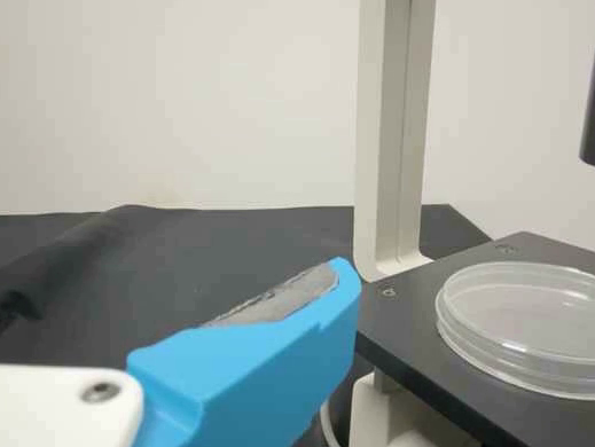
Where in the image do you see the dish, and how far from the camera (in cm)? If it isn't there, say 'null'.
column 546, row 323, 21.0 centimeters
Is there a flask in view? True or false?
False
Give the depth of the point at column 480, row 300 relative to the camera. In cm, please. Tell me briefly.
Estimated at 22.7 centimeters.
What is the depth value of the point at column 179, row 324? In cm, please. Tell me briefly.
Depth: 47.6 centimeters.
